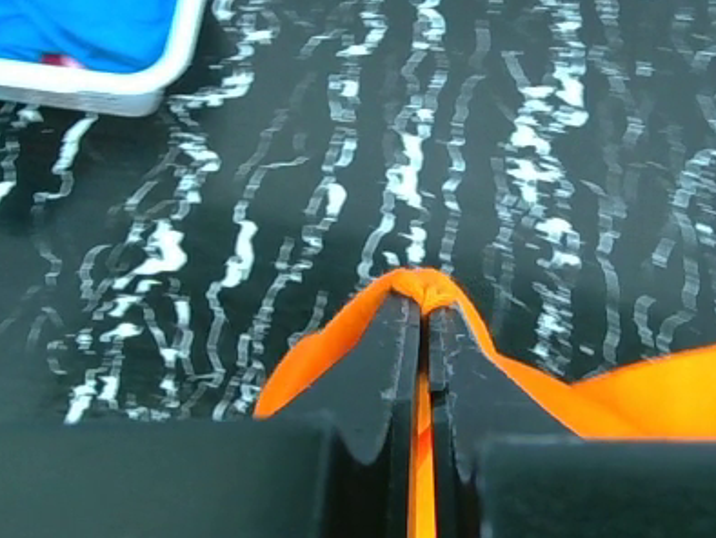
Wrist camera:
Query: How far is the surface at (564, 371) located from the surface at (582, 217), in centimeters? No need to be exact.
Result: ~13 cm.
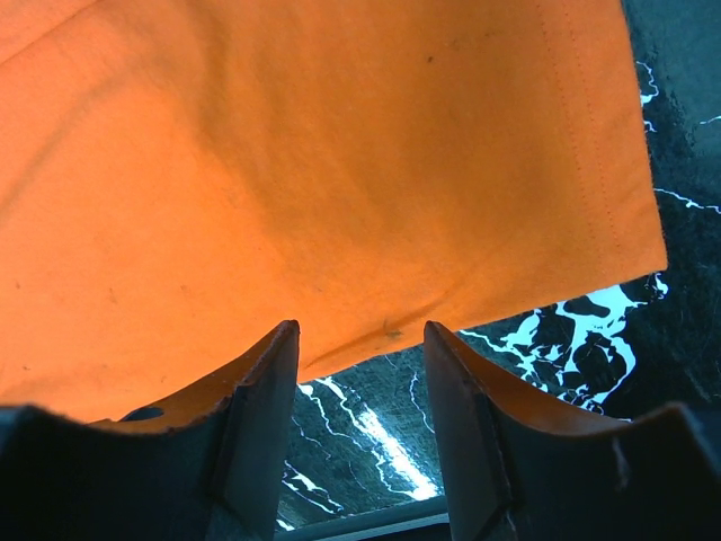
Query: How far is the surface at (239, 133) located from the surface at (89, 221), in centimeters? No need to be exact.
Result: ~9 cm.
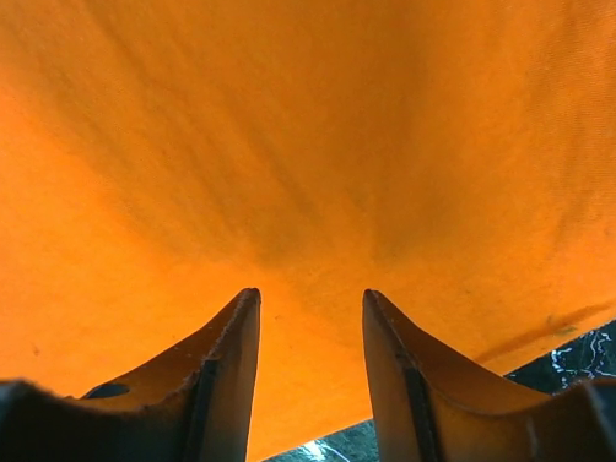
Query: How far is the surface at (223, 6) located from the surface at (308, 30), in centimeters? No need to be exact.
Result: ~2 cm.
